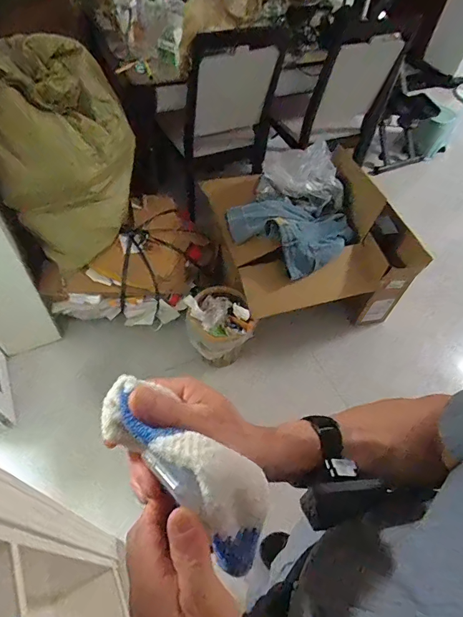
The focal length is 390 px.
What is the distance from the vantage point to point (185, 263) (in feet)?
5.555

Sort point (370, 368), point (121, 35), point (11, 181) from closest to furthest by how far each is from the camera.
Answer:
1. point (11, 181)
2. point (121, 35)
3. point (370, 368)

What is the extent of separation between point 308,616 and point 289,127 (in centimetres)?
212.1

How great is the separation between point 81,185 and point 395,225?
126.9cm

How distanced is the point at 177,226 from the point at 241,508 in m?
1.515

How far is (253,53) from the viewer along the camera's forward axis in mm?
1598

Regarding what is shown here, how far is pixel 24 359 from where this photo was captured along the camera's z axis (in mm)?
1667

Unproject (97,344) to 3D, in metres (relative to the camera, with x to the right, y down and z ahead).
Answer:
(-0.597, 0.159, 1.723)

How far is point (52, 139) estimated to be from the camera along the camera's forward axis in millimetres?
1225

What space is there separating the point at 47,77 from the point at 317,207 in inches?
41.16

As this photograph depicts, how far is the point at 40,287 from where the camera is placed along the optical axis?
4.955 ft

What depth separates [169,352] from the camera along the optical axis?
5.727 ft

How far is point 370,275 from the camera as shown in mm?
1602

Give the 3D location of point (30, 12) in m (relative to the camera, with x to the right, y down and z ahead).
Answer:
(-0.832, -1.231, 1.609)

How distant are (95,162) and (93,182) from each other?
0.072 metres

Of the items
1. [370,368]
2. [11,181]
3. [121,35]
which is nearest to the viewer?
[11,181]

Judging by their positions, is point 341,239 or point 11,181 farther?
point 341,239

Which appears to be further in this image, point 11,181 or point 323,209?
point 323,209

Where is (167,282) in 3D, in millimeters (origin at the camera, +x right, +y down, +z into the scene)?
(-272, -110, 1650)

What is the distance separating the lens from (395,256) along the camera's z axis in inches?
62.94

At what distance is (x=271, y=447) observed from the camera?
1.073 ft

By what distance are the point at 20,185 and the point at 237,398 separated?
4.098ft
